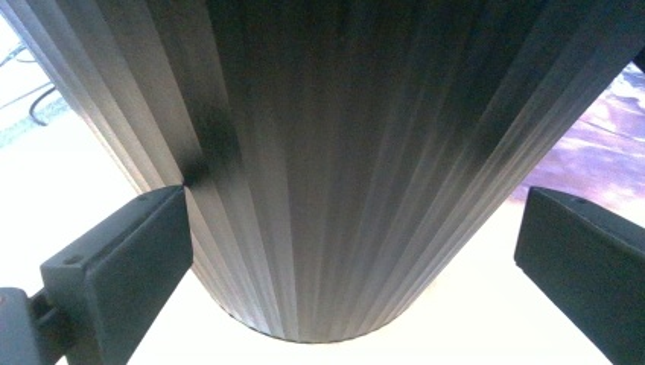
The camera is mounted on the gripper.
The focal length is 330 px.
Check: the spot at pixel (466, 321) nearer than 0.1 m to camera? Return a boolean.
False
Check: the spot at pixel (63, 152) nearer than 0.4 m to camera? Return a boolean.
True
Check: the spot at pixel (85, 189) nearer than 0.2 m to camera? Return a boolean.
False
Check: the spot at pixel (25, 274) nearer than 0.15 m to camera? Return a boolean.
False
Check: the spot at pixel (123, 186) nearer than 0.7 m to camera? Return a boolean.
True
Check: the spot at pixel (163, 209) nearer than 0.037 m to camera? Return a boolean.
False
